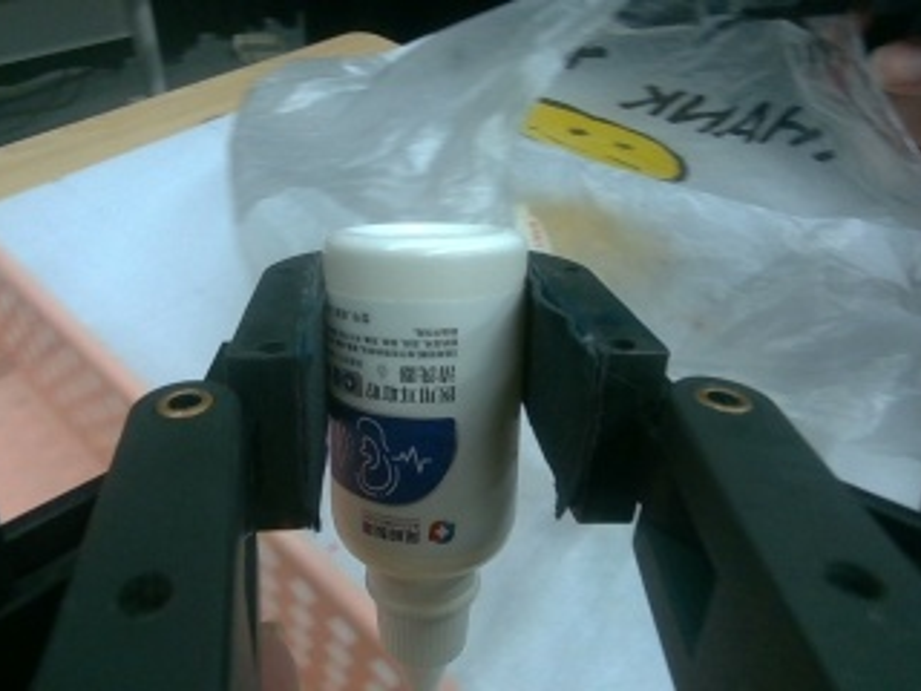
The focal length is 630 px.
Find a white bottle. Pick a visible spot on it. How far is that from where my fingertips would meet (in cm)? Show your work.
Where the fingertips would meet: pixel (416, 319), depth: about 10.8 cm
White bottle: pixel (424, 280), depth: about 8.5 cm
Forward = object depth - fingertip depth = 8.5 - 10.8 = -2.3 cm
Right of the fingertips: about 0.0 cm
Down from the fingertips: about -0.4 cm
Straight-line distance = sqrt(forward^2 + right^2 + down^2) = sqrt((-2.3)^2 + 0.0^2 + (-0.4)^2) = 2.3 cm
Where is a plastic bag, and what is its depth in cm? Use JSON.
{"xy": [700, 154], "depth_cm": 34.6}
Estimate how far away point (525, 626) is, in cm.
23.4
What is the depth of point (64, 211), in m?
0.384
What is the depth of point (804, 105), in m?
0.284
